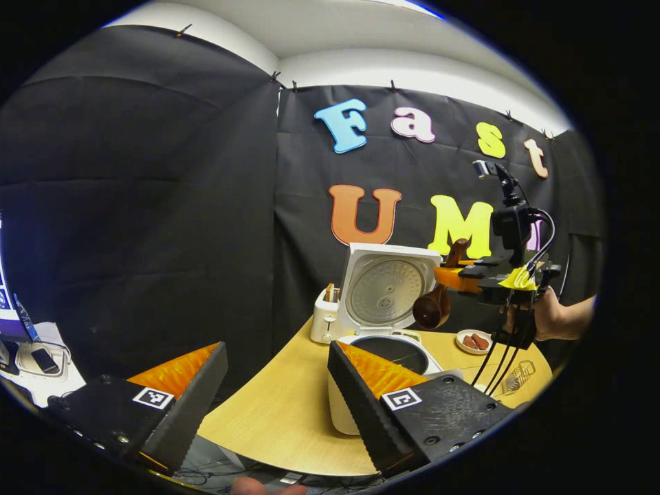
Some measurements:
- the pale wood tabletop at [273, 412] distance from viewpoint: 12.8 in.
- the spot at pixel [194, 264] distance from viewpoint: 24.3 in.
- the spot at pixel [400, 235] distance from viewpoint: 36.5 in.
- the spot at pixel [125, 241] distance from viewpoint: 16.0 in.
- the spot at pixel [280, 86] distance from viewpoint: 35.2 in.
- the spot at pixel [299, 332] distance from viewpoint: 28.2 in.
